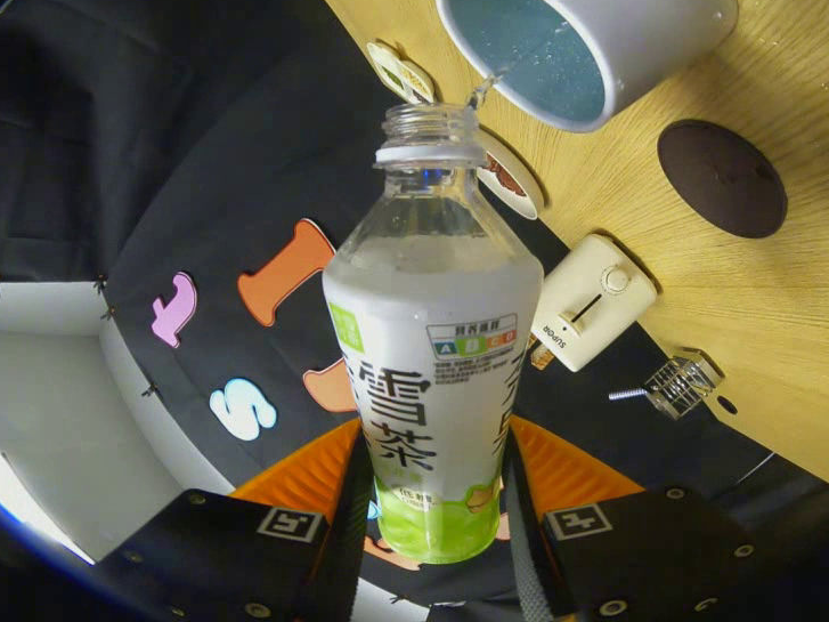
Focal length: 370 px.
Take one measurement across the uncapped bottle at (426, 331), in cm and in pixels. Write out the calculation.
Actual size ≈ 5.2 cm
Edges: (341, 350), (536, 307)
Apparent size = sqrt((536 - 341)^2 + (350 - 307)^2) = 200 px
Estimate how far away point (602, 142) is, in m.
0.268
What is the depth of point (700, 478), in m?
0.575
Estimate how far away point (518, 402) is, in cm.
69.0
